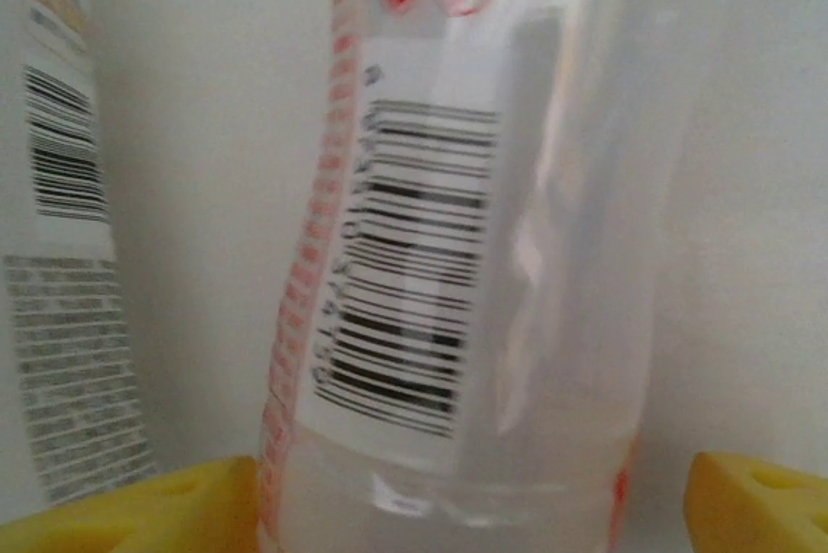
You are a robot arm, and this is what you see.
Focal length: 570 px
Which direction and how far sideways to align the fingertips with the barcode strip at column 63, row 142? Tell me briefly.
It comes to 7.6 cm left.
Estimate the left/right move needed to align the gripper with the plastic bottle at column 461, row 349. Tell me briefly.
Just about 0.2 cm left.
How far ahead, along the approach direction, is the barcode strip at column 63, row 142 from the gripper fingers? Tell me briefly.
3.4 cm ahead.
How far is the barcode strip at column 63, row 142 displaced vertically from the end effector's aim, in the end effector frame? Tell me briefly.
About 4.8 cm up.
